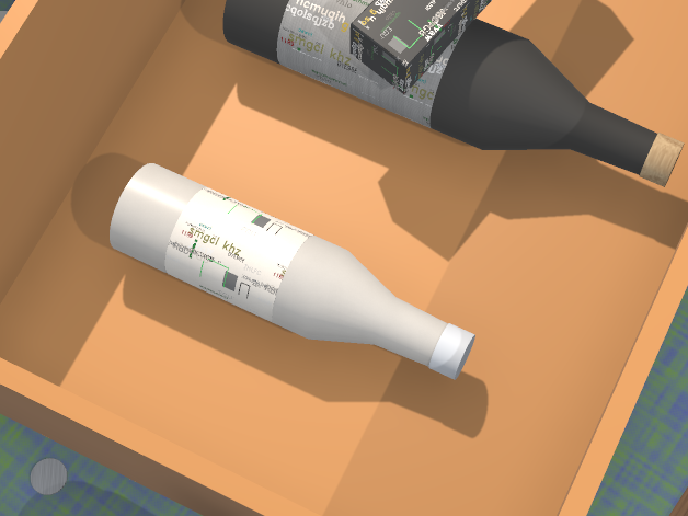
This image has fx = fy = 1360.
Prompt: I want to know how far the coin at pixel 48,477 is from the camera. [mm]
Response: Around 842 millimetres.

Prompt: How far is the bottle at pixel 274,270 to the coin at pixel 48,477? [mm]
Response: Around 192 millimetres.

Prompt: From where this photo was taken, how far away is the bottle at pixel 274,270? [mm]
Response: Around 815 millimetres.

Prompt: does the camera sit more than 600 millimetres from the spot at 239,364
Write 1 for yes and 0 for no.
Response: 1

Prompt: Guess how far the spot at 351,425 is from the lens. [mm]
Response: Around 839 millimetres.

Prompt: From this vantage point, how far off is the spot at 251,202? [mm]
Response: Around 896 millimetres.

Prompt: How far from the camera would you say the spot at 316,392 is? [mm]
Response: Around 848 millimetres.

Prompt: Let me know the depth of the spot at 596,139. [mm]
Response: Around 841 millimetres.

